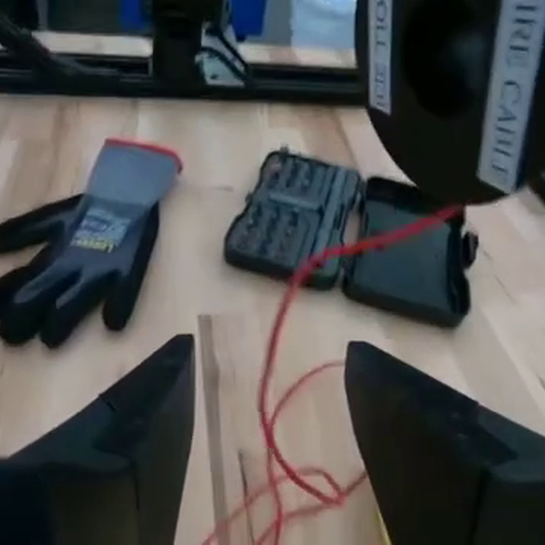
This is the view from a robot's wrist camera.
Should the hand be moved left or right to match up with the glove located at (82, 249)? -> left
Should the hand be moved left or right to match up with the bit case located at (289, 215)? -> right
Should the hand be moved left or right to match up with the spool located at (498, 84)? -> right
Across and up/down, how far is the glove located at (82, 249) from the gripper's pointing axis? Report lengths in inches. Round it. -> 5 left / 2 down
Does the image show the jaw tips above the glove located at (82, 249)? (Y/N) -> N
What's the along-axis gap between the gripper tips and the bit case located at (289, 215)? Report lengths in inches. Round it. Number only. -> 12
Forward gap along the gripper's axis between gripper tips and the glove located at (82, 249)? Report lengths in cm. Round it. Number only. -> 25
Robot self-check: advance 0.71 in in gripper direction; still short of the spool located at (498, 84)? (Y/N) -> N
